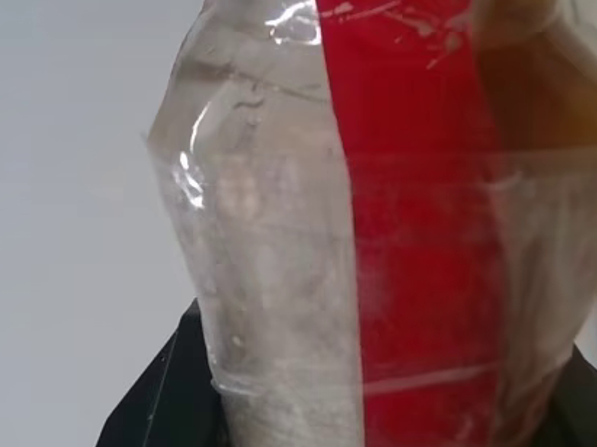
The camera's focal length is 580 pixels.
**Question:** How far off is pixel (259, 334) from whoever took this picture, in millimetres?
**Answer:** ~62mm

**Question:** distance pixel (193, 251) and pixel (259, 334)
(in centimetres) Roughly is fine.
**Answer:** ~1cm

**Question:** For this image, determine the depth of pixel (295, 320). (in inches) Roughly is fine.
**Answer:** ~2in

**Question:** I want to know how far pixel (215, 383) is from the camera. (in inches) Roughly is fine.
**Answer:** ~3in

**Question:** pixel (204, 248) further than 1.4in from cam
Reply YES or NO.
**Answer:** YES

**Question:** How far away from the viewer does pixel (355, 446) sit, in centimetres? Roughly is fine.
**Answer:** ~6cm

